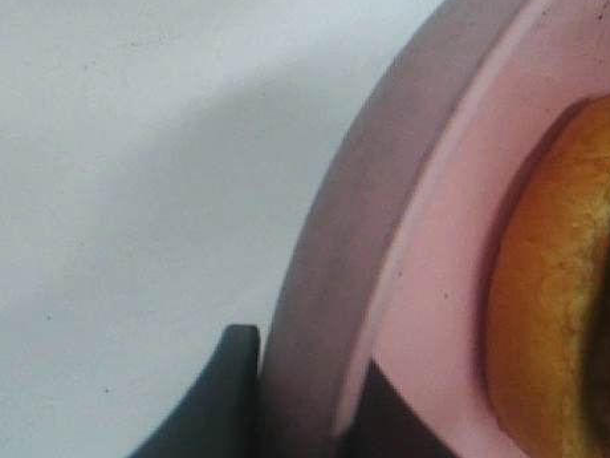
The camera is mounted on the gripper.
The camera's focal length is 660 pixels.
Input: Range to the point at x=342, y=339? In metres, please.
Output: 0.083 m.
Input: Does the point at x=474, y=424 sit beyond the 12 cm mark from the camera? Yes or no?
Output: Yes.
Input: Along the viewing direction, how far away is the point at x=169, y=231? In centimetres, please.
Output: 28.2 cm.
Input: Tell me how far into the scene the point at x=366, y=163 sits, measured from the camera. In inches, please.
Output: 3.6 in.
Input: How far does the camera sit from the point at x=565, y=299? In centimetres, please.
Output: 14.1 cm.
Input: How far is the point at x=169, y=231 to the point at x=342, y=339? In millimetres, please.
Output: 209 mm.
